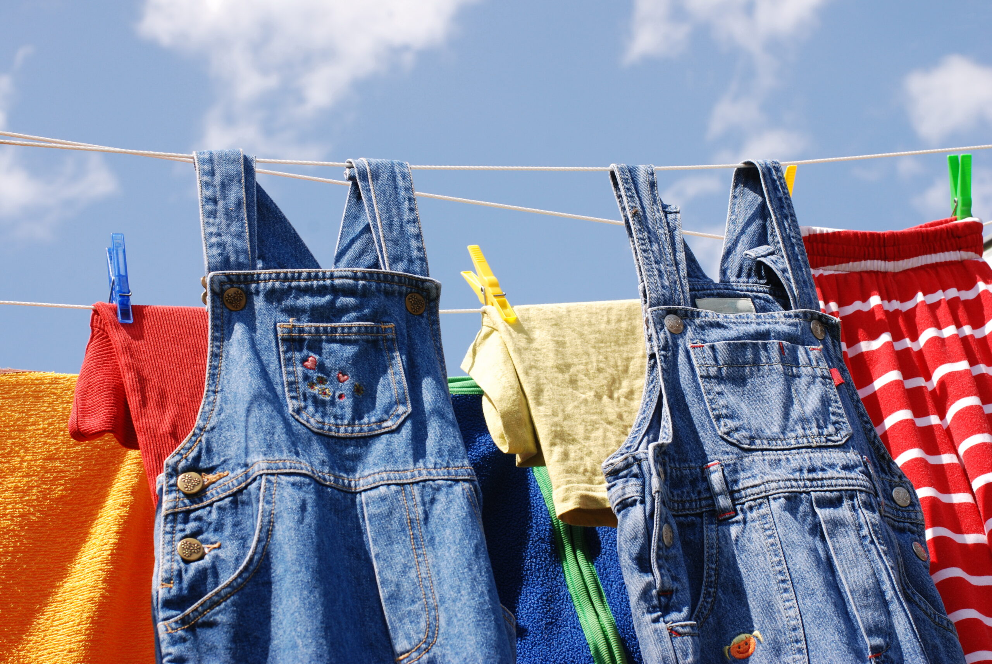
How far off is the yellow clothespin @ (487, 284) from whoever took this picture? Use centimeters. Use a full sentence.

The estimated depth of the yellow clothespin @ (487, 284) from the camera is 113.4 cm.

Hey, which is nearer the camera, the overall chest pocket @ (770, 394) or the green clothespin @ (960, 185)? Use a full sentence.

When the overall chest pocket @ (770, 394) and the green clothespin @ (960, 185) are compared by distance to the camera, the closer is the overall chest pocket.

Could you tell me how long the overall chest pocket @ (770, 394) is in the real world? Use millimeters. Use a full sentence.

Taking its longest dimension, the overall chest pocket @ (770, 394) measures about 140 mm.

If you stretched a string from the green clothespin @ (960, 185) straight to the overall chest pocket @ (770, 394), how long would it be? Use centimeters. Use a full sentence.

The distance from the green clothespin @ (960, 185) to the overall chest pocket @ (770, 394) is 39.1 cm.

